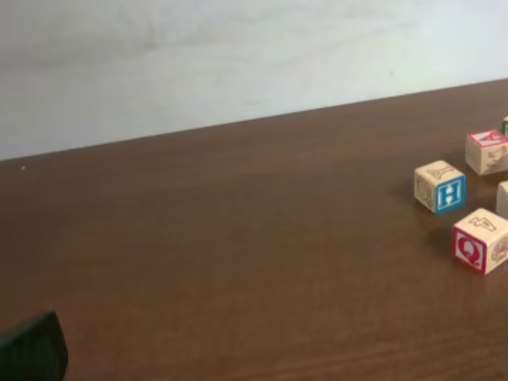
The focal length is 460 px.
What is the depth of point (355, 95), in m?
0.623
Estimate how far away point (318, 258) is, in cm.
37.1
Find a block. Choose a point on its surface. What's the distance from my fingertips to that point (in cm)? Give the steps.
Where the fingertips would meet: pixel (288, 333), depth: about 9.5 cm
Block: pixel (483, 232), depth: about 32.2 cm
Forward = object depth - fingertip depth = 32.2 - 9.5 = 22.7 cm
Right of the fingertips: about 13.4 cm
Down from the fingertips: about 1.0 cm
Total distance = sqrt(forward^2 + right^2 + down^2) = sqrt(22.7^2 + 13.4^2 + 1.0^2) = 26.4 cm
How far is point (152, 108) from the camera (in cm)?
62.1
